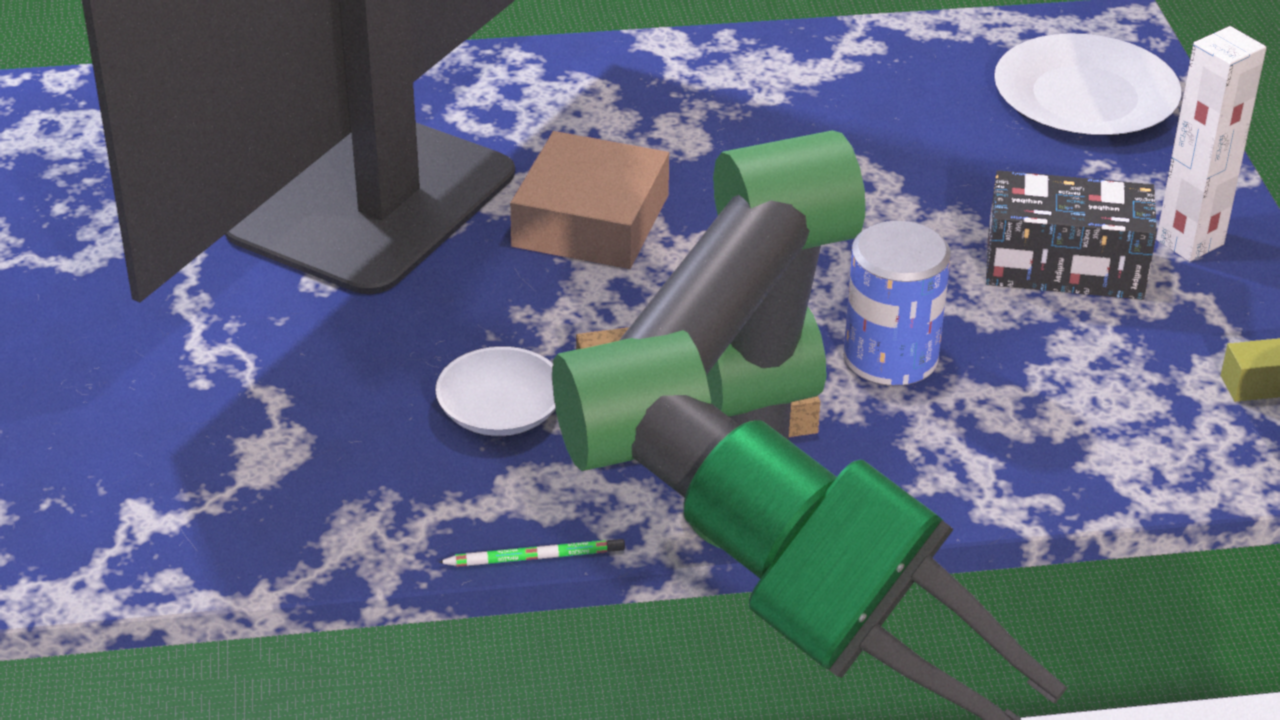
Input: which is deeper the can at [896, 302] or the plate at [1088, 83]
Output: The plate.
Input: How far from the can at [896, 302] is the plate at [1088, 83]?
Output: Around 0.49 metres.
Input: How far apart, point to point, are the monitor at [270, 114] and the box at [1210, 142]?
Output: Around 0.74 metres.
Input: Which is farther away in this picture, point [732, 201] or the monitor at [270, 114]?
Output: The monitor at [270, 114].
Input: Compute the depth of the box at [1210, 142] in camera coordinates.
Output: Around 1.82 metres.
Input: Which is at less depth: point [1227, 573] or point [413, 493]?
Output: Point [413, 493].
